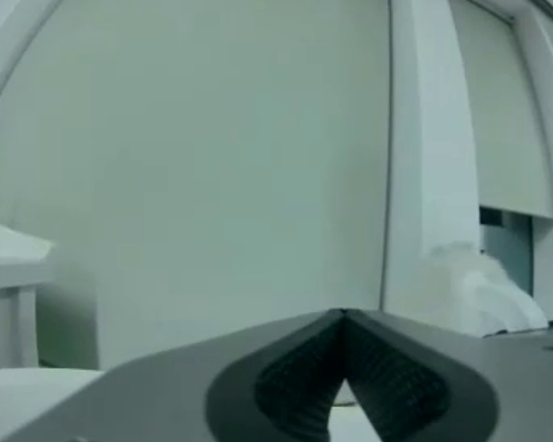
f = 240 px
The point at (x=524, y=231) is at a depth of 84.0 cm.
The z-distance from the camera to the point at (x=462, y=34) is 72.6 cm.
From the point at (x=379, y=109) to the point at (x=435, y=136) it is 24.9 cm.
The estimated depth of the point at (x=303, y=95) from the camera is 67.9 cm.
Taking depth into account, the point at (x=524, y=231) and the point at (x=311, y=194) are 120.7 cm apart.
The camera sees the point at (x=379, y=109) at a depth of 68.7 cm.
